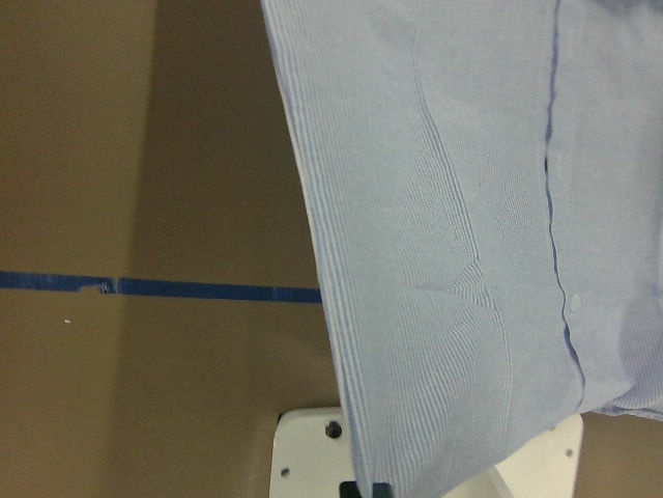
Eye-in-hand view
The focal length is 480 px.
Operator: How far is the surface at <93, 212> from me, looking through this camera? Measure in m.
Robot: 0.321 meters.
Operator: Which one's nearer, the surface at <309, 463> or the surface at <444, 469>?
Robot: The surface at <444, 469>.
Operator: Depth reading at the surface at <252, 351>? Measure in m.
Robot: 0.357 meters.
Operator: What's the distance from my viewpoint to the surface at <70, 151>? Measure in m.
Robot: 0.315 meters.
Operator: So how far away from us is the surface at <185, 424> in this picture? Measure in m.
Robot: 0.349 meters.
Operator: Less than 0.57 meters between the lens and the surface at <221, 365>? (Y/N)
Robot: Y.
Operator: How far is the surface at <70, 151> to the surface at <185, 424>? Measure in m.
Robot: 0.204 meters.
